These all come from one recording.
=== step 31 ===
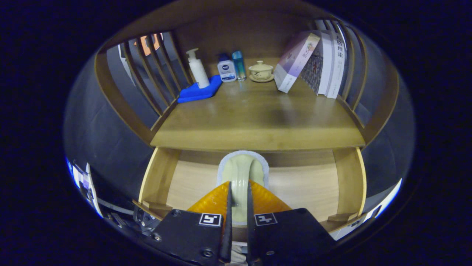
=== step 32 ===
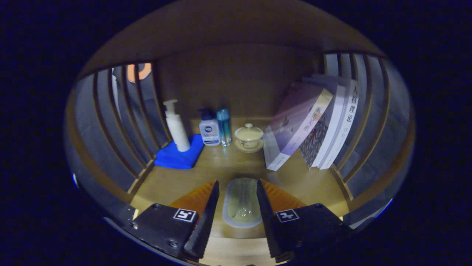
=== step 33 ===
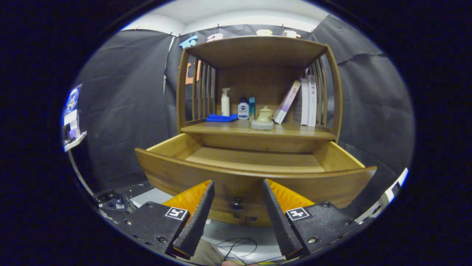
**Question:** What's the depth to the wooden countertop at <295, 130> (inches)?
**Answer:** 14.9 inches

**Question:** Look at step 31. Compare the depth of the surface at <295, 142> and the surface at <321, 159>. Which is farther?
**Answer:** the surface at <321, 159>

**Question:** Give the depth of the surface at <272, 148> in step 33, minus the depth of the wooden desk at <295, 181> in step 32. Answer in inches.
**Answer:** 8.9 inches

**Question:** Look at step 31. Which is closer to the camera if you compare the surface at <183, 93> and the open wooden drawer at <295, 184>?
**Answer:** the open wooden drawer at <295, 184>

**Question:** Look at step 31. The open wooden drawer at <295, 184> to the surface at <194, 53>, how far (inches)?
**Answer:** 21.4 inches

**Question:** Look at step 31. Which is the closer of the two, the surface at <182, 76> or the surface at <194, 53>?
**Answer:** the surface at <194, 53>

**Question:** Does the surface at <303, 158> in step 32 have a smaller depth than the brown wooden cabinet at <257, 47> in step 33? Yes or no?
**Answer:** yes

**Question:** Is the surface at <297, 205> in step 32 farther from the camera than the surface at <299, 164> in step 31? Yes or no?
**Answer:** no

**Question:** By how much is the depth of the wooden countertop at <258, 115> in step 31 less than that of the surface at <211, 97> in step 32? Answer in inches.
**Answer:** 2.9 inches

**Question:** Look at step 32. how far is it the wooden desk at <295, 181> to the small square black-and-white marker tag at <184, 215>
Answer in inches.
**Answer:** 9.7 inches

